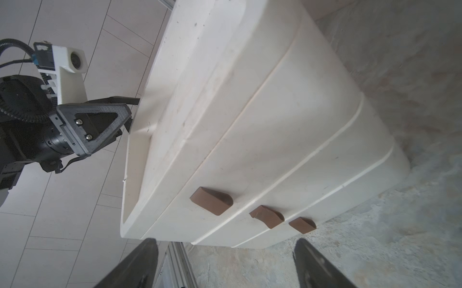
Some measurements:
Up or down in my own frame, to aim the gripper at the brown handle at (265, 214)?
down
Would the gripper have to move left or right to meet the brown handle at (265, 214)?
right
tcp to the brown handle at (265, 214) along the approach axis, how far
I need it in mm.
70 mm
